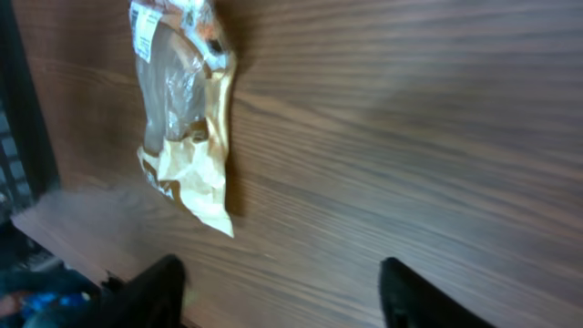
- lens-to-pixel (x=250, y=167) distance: 27.5 centimeters
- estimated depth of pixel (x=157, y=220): 38.6 centimeters
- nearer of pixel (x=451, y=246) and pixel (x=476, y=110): Pixel (x=476, y=110)
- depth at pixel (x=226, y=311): 37.6 centimeters
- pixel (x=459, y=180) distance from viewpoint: 19.1 centimeters
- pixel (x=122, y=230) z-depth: 44.4 centimeters
